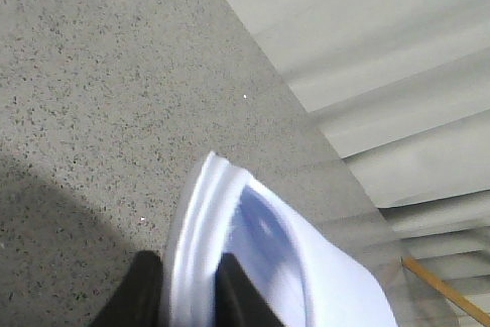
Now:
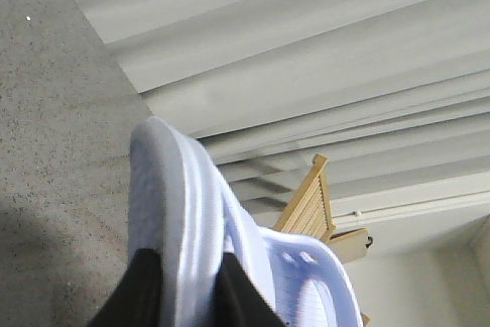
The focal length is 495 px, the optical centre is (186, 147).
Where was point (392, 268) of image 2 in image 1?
out of view
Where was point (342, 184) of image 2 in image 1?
out of view
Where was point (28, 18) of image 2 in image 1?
[245, 96]
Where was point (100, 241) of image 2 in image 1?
hidden
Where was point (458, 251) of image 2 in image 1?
out of view
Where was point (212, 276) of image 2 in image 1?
moved
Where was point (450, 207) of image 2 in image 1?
out of view
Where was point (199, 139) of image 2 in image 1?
[407, 206]
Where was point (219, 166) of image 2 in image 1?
[432, 235]
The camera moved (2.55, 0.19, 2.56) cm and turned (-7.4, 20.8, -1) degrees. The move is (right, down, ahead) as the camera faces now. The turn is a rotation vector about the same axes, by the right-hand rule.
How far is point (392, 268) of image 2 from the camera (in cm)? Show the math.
Same point in image 1: out of view, so can't triangulate
Estimated depth ≈ 167.1 cm
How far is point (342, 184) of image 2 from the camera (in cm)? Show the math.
Same point in image 1: out of view, so can't triangulate
Estimated depth ≈ 119.8 cm
